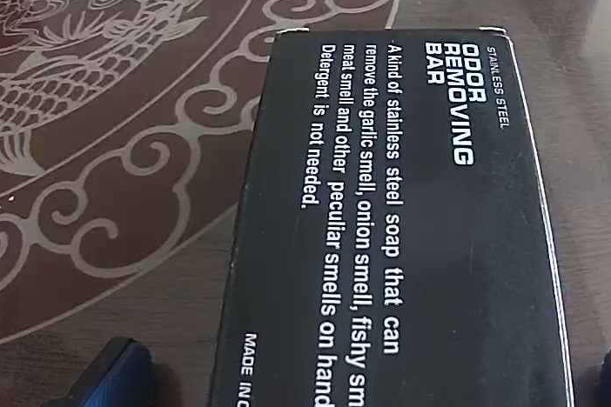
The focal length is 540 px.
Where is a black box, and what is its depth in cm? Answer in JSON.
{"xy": [395, 340], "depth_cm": 8.1}
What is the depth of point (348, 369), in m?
0.079
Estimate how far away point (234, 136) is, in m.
0.151
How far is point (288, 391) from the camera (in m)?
0.076
